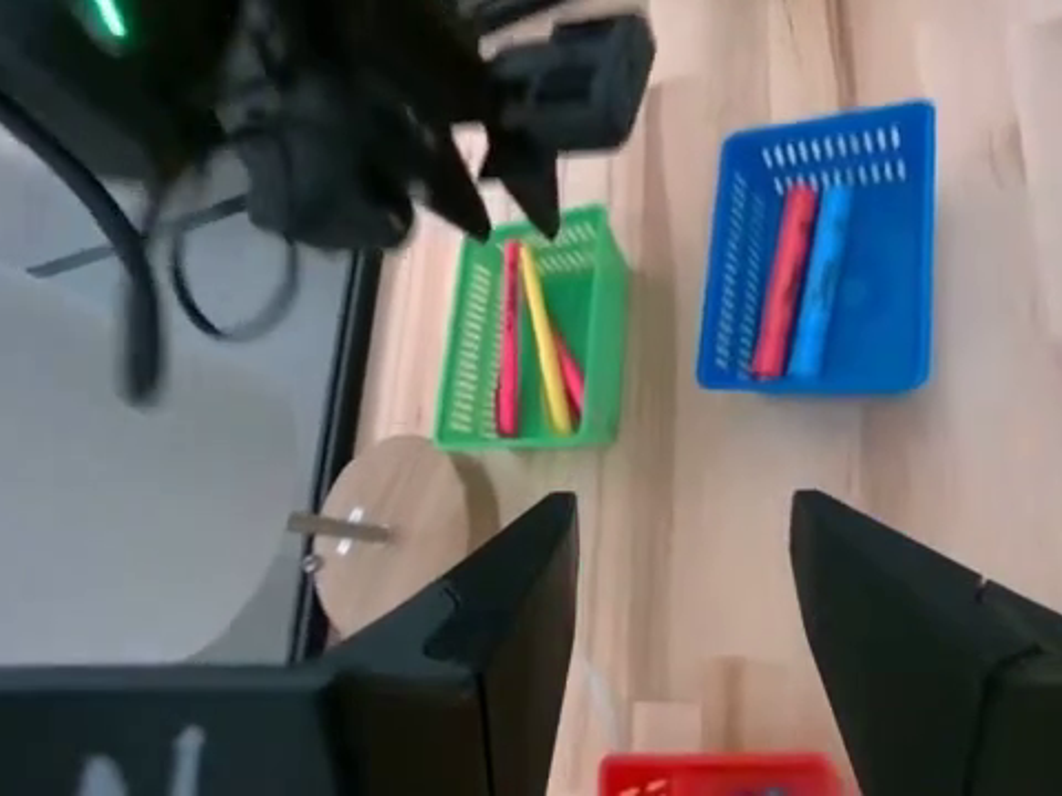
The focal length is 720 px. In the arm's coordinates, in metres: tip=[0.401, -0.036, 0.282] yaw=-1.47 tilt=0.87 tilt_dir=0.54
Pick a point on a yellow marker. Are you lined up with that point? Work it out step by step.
Yellow marker: pixel (554, 388)
Where the gripper would land if lowered straight down: (918, 657)
Gap right in the picture ≈ -0.194 m
Gap up in the picture ≈ 0.172 m
Picture right, in the arm's axes = (cos(yaw), sin(yaw)) = (cos(-1.47), sin(-1.47)) = (0.101, -0.995)
Picture up, in the arm's axes = (-sin(yaw), cos(yaw)) = (0.995, 0.101)
Move = gap right * picture right + gap up * picture up = -0.194 * (0.101, -0.995) + 0.172 * (0.995, 0.101) = (0.152, 0.210) m
New position = tip + move = (0.401, -0.036) + (0.152, 0.210) = (0.553, 0.174) m
Length of the move = sqrt(0.152^2 + 0.210^2) = 0.259 m
Lined up (within 0.02 m)? 0.259 >= 0.02, so no
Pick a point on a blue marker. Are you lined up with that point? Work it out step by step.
Blue marker: pixel (837, 197)
Where the gripper would land if lowered straight down: (918, 657)
Gap right in the picture ≈ 0.000 m
Gap up in the picture ≈ 0.248 m
Picture right, in the arm's axes = (cos(yaw), sin(yaw)) = (cos(-1.47), sin(-1.47)) = (0.101, -0.995)
Picture up, in the arm's axes = (-sin(yaw), cos(yaw)) = (0.995, 0.101)
Move = gap right * picture right + gap up * picture up = 0.000 * (0.101, -0.995) + 0.248 * (0.995, 0.101) = (0.247, 0.025) m
New position = tip + move = (0.401, -0.036) + (0.247, 0.025) = (0.648, -0.011) m
Length of the move = sqrt(0.247^2 + 0.025^2) = 0.248 m
Lined up (within 0.02 m)? 0.248 >= 0.02, so no
